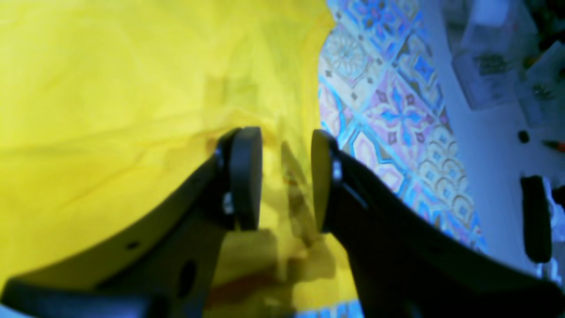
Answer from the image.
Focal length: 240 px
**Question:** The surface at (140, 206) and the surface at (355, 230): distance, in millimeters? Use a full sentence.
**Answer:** The vector from the surface at (140, 206) to the surface at (355, 230) has a length of 125 millimeters.

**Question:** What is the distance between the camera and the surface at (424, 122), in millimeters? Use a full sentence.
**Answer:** The camera sees the surface at (424, 122) at a depth of 281 millimeters.

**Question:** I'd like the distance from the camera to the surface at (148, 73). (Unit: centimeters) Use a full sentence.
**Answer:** The range from the camera to the surface at (148, 73) is 16.5 centimeters.

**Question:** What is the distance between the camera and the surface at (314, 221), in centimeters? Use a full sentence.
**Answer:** Looking through the camera, the surface at (314, 221) is about 18.9 centimeters away.

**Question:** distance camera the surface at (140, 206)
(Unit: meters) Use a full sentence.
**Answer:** Looking through the camera, the surface at (140, 206) is about 0.143 meters away.

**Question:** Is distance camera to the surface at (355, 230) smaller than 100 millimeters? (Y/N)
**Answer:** Y.

